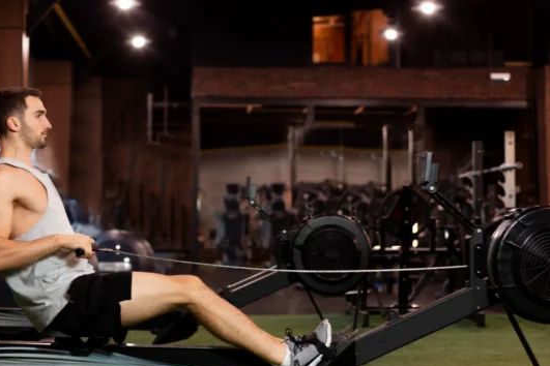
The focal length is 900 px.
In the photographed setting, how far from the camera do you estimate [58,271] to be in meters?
3.12

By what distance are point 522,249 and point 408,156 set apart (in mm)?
10831

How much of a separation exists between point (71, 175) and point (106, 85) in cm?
248

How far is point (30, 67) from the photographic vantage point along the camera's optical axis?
54.1 ft

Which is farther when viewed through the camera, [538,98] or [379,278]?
[538,98]

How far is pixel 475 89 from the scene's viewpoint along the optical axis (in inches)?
531

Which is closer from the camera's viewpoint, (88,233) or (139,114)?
(88,233)

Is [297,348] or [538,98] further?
[538,98]

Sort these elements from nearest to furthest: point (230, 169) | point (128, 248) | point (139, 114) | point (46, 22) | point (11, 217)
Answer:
point (11, 217) < point (128, 248) < point (46, 22) < point (230, 169) < point (139, 114)

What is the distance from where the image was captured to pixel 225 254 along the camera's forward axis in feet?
48.7

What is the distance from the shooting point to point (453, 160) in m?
14.3

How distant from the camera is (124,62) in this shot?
1818 cm

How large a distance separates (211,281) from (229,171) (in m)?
5.34

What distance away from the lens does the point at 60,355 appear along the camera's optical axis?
10.5 ft

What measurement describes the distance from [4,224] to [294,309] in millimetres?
5000

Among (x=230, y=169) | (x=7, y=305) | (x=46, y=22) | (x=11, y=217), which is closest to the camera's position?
(x=11, y=217)

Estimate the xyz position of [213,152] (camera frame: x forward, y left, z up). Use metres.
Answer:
(15.54, 1.06, 0.53)

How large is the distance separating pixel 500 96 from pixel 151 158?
8.26m

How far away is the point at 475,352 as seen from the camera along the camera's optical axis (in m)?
5.29

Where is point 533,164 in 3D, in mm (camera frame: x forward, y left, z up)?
(13556, -3880, 272)

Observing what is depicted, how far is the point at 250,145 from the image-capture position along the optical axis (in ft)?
50.4

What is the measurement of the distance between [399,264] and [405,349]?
2073mm

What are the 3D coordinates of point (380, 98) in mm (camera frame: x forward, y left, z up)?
(13399, -1571, 1256)
